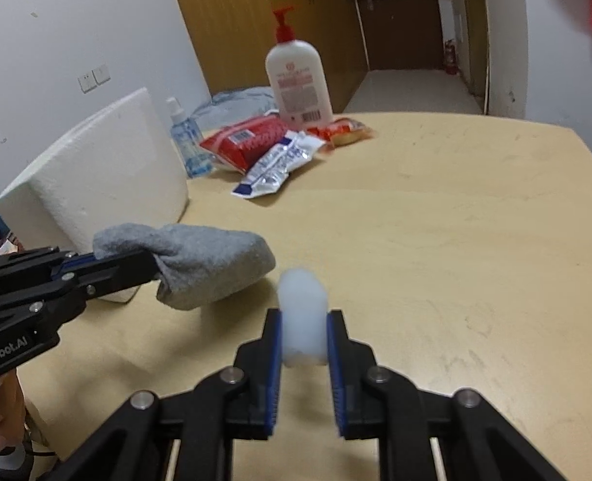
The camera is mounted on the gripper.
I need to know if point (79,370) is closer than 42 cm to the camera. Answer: Yes
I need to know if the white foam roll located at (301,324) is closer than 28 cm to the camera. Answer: Yes
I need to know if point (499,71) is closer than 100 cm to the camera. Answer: No
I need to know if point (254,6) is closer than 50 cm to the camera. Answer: No
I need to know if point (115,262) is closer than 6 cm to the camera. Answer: No
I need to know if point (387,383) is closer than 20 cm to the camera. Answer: Yes
